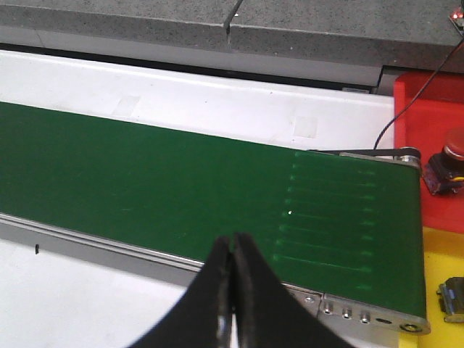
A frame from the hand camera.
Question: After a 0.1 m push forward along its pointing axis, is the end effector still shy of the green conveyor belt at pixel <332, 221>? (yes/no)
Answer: yes

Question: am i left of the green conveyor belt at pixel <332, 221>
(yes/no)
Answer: yes

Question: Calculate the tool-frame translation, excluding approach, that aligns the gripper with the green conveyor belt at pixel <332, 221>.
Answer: 0.088 m to the right, then 0.090 m down

